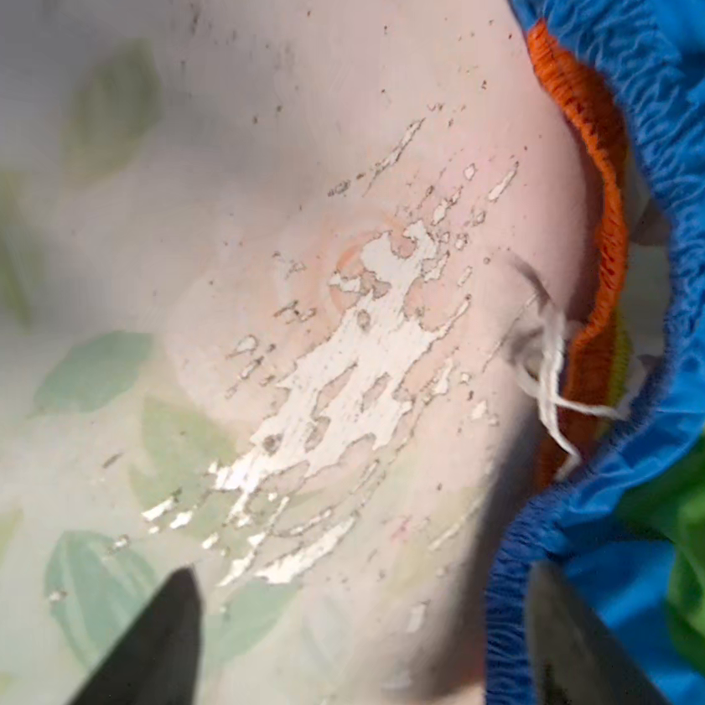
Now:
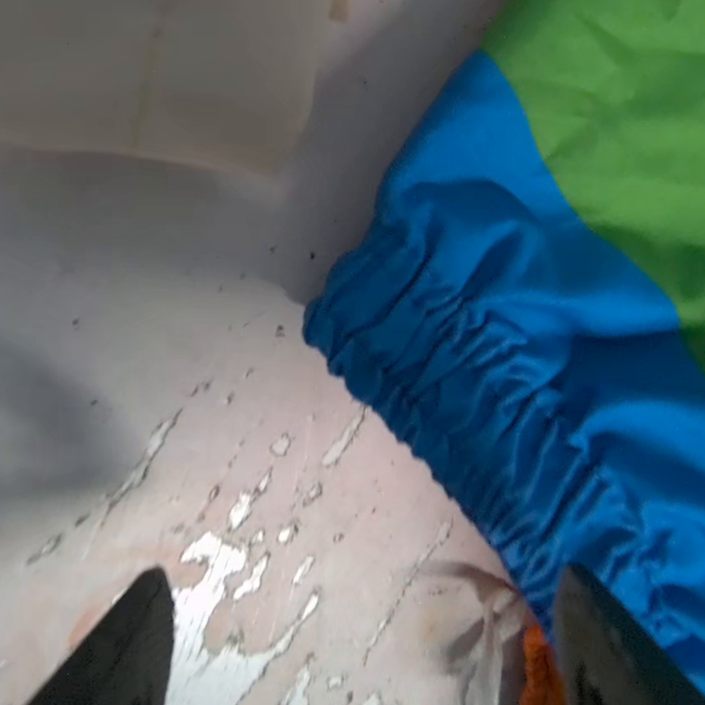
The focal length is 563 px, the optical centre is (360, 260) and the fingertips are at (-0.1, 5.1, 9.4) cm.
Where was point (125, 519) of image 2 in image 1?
[381, 187]
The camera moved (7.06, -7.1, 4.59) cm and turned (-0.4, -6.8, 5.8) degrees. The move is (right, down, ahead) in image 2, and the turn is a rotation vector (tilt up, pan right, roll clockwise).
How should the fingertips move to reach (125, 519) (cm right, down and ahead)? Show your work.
In image 1: (381, 187)
Lens distortion: small
With the camera's turn undone = (381, 187) rotated by (0.4, 6.8, -5.8) degrees = (441, 177)
Disparity in y = 177 − 519 = -342 px
Pixels from centre = 177 − 260 = -83 px
Depth = (focal length × move down − pixels from centre × move ahead) ÷ disparity = (563 × (-7.1) − (-83) × 4.59) ÷ (-342) = (-3997.3 − (-380.97)) ÷ (-342) = -3616.33 ÷ (-342) = 10.6 cm
Right of the camera ≈ -4.4 cm
Down from the camera ≈ 4.5 cm
From the fingertips = (right, down, depth) − fingertips = (-4.4, 4.5, 10.6) − (-0.1, 5.1, 9.4) = (-4.3, -0.6, 1.2) cm
Would the fingertips close on that exact spot? maybe
